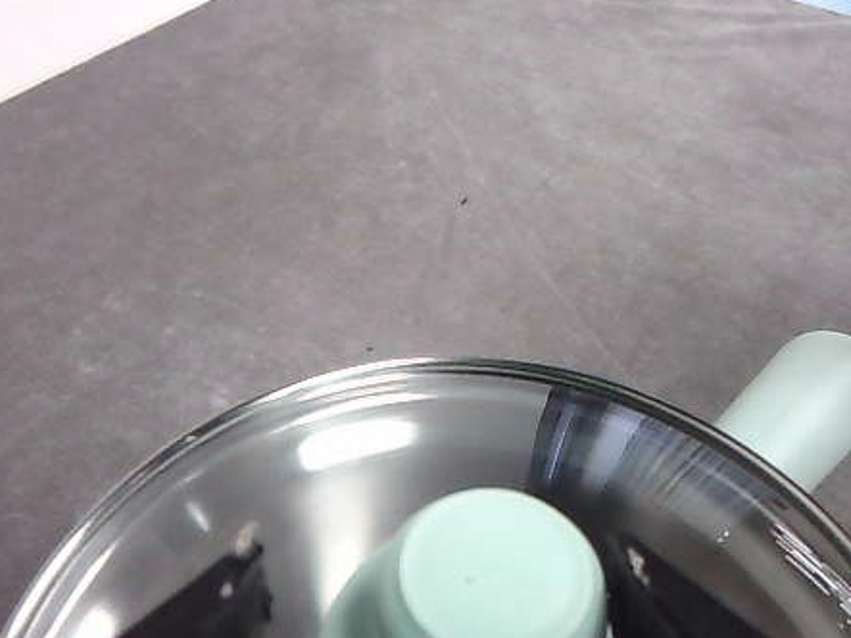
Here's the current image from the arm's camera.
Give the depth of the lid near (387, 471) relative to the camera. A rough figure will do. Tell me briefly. Approximately 19 centimeters.
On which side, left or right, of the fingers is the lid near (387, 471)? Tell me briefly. Confirmed: left.
